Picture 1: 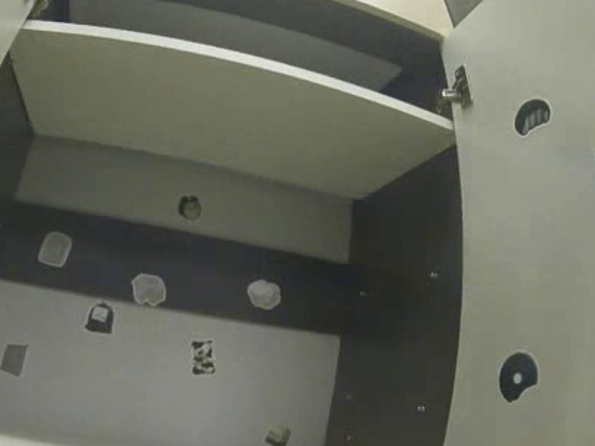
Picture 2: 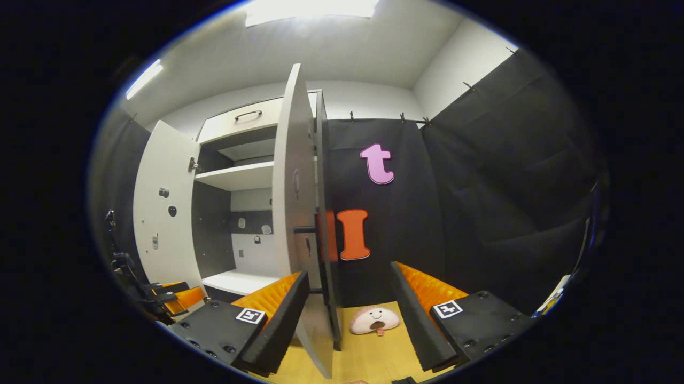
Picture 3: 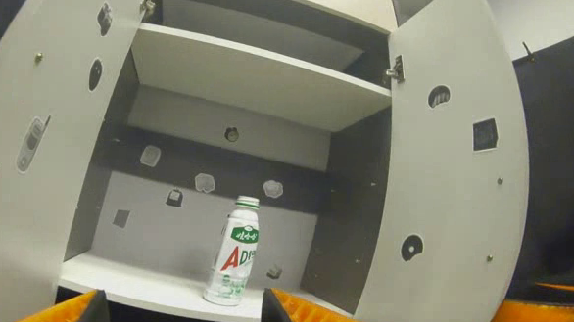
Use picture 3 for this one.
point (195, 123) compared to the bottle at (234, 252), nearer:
The bottle at (234, 252)
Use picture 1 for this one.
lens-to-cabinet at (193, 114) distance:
0.512 m
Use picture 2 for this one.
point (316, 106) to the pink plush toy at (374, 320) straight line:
0.981 m
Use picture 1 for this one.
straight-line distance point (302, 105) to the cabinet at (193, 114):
0.126 m
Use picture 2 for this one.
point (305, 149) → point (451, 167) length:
0.798 m
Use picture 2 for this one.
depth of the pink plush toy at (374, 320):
0.563 m
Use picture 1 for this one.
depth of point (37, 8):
0.367 m
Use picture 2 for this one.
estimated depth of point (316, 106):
0.456 m
